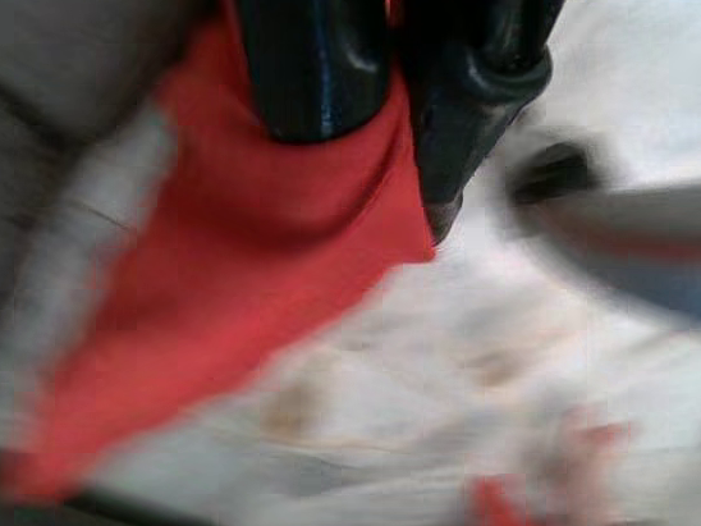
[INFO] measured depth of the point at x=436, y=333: 910mm.
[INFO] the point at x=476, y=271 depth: 869mm.
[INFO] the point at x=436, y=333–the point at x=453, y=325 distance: 33mm.
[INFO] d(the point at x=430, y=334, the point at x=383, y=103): 871mm.
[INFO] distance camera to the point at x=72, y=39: 288mm.
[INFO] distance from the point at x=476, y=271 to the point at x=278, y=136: 835mm.
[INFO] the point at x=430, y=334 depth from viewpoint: 909mm.
